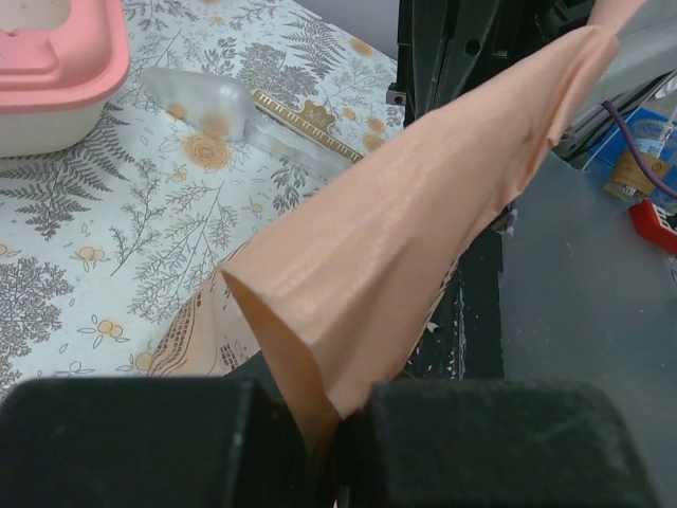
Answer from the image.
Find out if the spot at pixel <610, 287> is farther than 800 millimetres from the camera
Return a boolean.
false
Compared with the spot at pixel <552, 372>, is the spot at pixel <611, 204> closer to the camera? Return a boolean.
false
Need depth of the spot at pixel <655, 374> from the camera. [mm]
537
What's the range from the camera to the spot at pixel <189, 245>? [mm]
348
